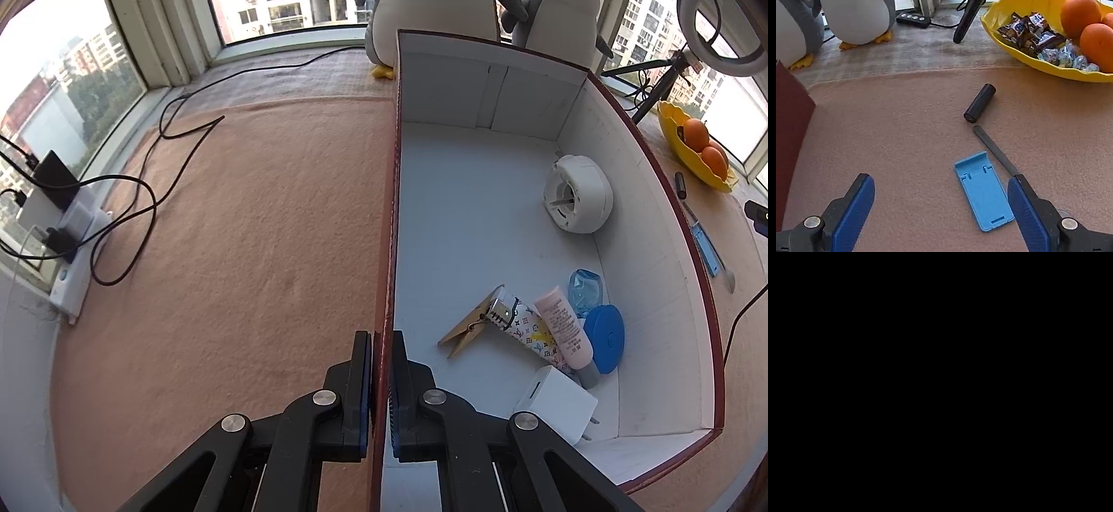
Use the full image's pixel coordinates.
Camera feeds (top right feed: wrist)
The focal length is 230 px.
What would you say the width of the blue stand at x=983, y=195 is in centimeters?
3.7 cm

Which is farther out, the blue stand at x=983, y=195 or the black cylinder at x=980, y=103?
The black cylinder

